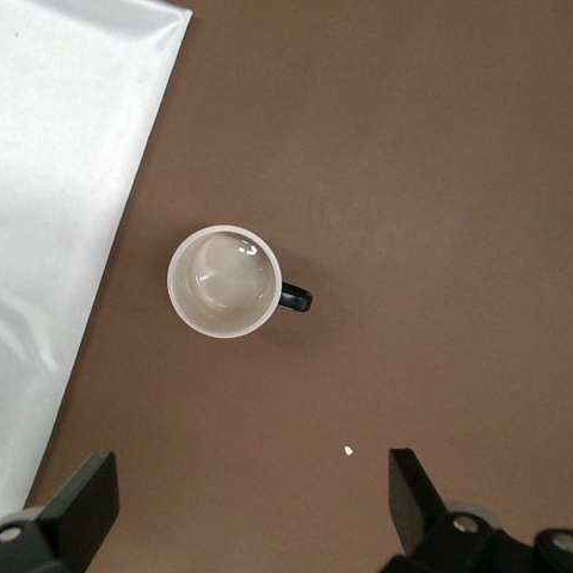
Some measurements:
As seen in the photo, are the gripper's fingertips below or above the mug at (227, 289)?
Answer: In the photo, the gripper's fingertips are below the mug at (227, 289).
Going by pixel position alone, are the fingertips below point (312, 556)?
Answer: No.
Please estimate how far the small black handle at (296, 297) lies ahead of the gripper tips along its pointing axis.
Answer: I'd say 24.2 cm.
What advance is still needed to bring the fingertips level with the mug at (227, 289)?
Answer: 30.4 cm more.
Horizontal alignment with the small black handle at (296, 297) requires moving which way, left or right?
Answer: From what I can see, right.
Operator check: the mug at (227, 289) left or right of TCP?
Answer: Pretty sure it's left.
